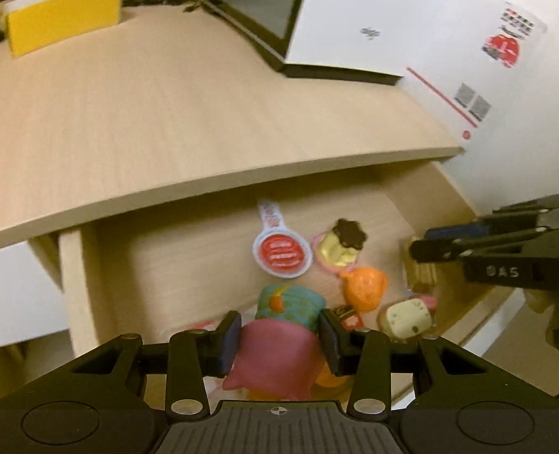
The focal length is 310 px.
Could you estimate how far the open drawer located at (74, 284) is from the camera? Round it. 0.15 m
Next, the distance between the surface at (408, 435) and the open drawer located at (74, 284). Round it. 0.18 m
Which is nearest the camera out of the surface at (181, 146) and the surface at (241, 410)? The surface at (241, 410)
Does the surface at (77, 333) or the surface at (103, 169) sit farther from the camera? The surface at (103, 169)
